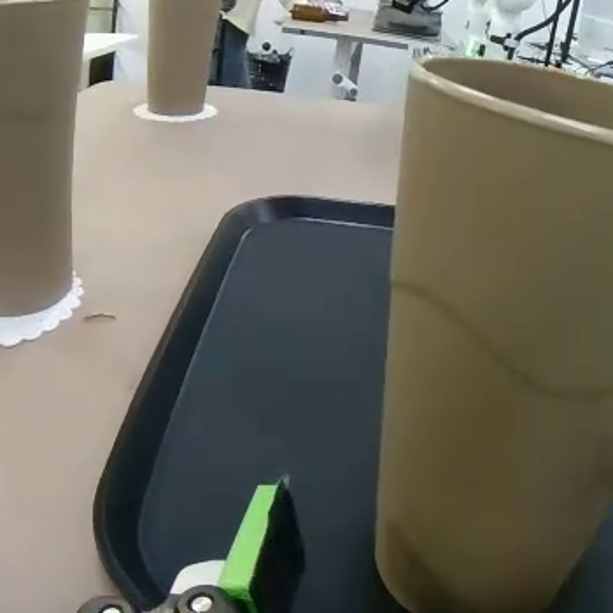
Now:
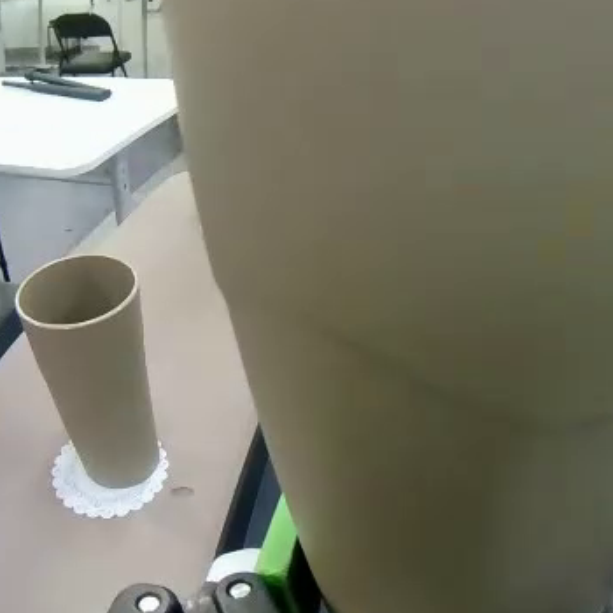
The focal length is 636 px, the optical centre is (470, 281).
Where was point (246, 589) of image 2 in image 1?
on the gripper
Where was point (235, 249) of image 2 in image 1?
moved
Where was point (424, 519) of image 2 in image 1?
out of view
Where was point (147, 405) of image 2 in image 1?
[68, 183]
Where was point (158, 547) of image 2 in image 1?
[59, 377]
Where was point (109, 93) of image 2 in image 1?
hidden
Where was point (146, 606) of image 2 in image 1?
on the gripper
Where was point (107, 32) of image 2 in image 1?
hidden
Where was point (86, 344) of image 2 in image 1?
[13, 30]
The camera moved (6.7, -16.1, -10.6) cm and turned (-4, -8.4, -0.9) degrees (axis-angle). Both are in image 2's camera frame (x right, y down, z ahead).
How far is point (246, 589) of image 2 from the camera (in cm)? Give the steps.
Same point in image 1: it moves with the camera, so can't triangulate
Depth by eye ≈ 9.5 cm
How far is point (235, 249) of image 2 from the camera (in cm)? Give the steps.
Same point in image 1: it moved, so can't triangulate
Depth by eye ≈ 6.7 cm
